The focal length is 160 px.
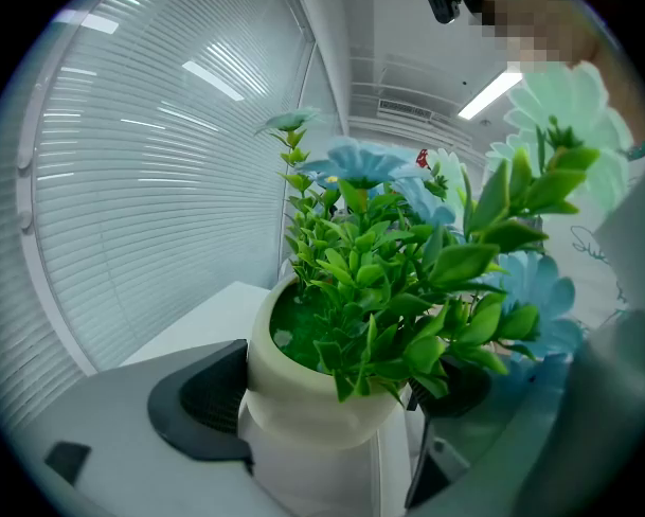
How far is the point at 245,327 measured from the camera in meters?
0.399

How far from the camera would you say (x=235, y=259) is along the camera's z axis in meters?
0.716

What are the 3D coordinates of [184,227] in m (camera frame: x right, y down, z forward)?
(-0.448, -0.103, 0.428)

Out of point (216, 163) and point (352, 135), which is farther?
point (352, 135)

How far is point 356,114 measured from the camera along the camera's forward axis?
7.718 feet

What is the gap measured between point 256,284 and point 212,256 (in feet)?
1.355

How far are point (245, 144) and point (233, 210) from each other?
29.1 centimetres

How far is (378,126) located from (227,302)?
3530 millimetres

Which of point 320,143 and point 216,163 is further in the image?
point 320,143

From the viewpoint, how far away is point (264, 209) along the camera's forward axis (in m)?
0.856

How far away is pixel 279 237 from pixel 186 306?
2.391 feet

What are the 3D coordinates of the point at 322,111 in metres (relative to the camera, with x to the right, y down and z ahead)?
(-0.013, -1.407, 1.219)

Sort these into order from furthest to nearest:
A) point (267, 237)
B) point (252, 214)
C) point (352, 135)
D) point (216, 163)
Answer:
point (352, 135) > point (267, 237) > point (252, 214) > point (216, 163)

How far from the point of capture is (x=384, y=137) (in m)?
2.648

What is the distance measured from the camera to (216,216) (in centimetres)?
55.1

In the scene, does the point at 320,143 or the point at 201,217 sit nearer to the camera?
the point at 201,217

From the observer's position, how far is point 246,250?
787 millimetres

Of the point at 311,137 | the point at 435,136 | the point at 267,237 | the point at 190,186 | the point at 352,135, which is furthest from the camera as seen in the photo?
the point at 352,135

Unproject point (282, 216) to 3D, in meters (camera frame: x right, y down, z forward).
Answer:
(-0.275, -0.285, 1.058)

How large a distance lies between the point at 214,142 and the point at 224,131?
6.2 cm

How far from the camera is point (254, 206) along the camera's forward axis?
30.22 inches

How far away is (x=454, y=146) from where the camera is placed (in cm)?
217.0

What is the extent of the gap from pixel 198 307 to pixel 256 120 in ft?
2.636
